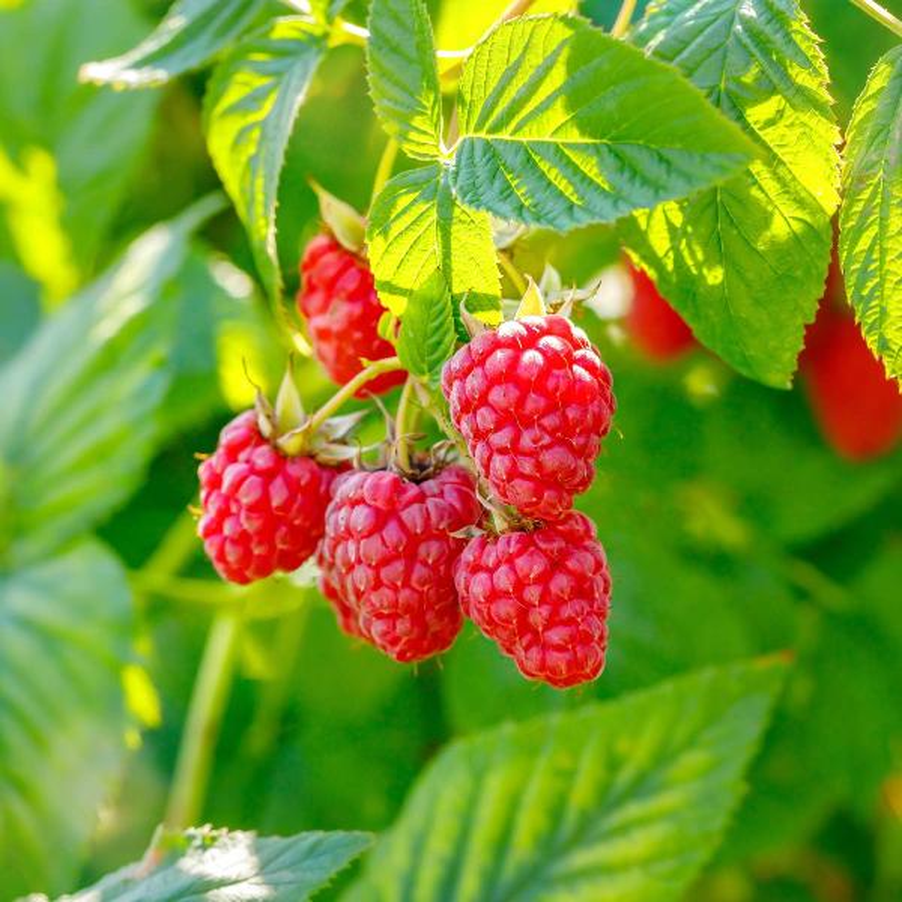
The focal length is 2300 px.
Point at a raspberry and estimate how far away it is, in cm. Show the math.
Pixel: (532, 411)
Endpoints: (516, 320), (552, 519)
Apparent size = sqrt((552 - 516)^2 + (519 - 320)^2) = 202 px
Physical size ≈ 2.1 cm
Distance from the camera = focal length * physical size / apparent size = 2300 * 2.1 / 202 = 23.9 cm
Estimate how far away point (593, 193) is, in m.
0.23
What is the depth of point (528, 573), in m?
0.25
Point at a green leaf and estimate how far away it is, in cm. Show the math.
Pixel: (232, 866)
Endpoints: (60, 899), (367, 845)
Apparent size = sqrt((367 - 60)^2 + (899 - 845)^2) = 312 px
Physical size ≈ 3.7 cm
Distance from the camera = focal length * physical size / apparent size = 2300 * 3.7 / 312 = 27.3 cm
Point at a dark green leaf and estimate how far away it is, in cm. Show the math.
Pixel: (581, 799)
Endpoints: (352, 895), (761, 732)
Apparent size = sqrt((761 - 352)^2 + (895 - 732)^2) = 440 px
Physical size ≈ 5.8 cm
Distance from the camera = focal length * physical size / apparent size = 2300 * 5.8 / 440 = 30.3 cm
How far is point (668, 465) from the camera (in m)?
0.40
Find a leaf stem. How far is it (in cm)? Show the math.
Pixel: (203, 722)
Endpoints: (178, 829), (229, 612)
Apparent size = sqrt((229 - 178)^2 + (829 - 612)^2) = 223 px
Physical size ≈ 3.6 cm
Distance from the camera = focal length * physical size / apparent size = 2300 * 3.6 / 223 = 37.1 cm
